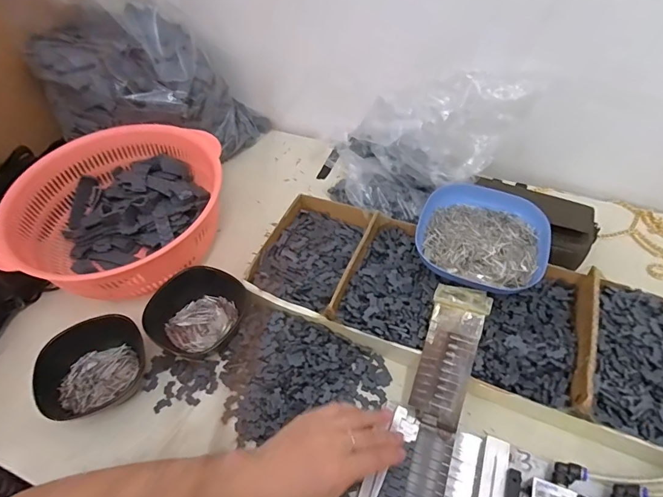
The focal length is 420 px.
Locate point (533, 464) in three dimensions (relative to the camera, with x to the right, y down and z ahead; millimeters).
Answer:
(186, 199, 393)

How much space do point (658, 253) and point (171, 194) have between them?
644 millimetres

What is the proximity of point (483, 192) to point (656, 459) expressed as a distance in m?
0.32

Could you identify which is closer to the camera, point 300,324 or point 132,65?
point 300,324

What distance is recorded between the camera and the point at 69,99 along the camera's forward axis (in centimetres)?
58.5

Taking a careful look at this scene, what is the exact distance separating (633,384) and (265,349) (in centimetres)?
36.8

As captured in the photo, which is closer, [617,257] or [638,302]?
[638,302]

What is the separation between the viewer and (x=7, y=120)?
0.65 meters

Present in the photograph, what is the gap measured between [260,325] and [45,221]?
12.84 inches

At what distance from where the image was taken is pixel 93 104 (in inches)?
22.73

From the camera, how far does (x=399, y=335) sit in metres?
0.45

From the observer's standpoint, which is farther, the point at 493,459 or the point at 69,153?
the point at 69,153

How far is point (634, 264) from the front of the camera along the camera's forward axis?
0.54 metres

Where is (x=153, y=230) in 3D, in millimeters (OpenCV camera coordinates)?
(-242, -24, 563)

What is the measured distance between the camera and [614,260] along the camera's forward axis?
1.777 ft

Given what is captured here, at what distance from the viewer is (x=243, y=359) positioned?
46.7 centimetres

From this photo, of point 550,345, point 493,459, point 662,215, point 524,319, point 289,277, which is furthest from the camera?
point 662,215

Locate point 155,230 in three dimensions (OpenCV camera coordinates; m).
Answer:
(-0.239, -0.024, 0.563)

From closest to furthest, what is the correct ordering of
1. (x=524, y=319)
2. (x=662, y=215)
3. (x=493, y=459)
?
(x=493, y=459), (x=524, y=319), (x=662, y=215)

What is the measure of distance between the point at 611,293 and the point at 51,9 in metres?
0.80

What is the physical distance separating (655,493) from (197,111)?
654 mm

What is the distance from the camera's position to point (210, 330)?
48.6cm

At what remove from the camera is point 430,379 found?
1.369ft
